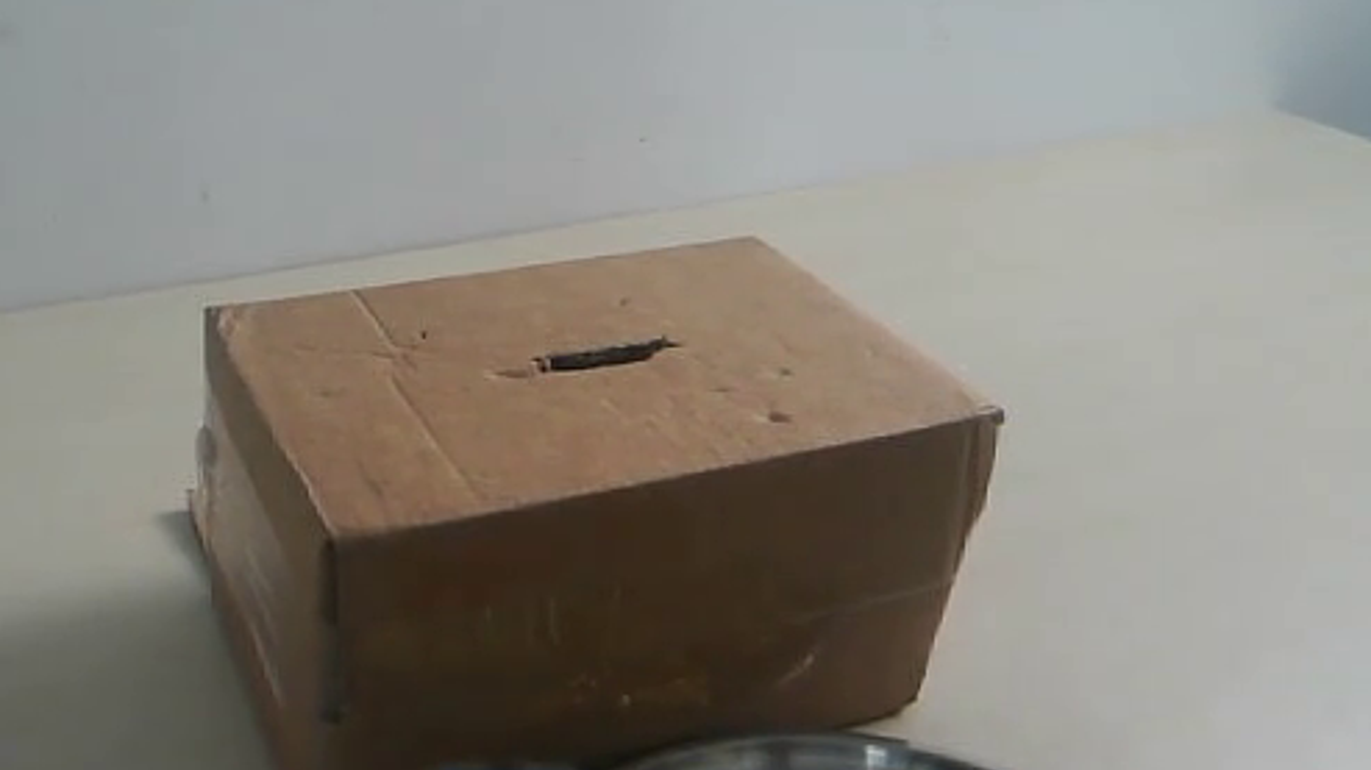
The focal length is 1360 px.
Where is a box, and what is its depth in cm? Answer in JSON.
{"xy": [590, 512], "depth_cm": 33.4}
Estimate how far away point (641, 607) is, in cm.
35.7
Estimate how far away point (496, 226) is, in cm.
75.1
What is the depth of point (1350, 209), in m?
0.824
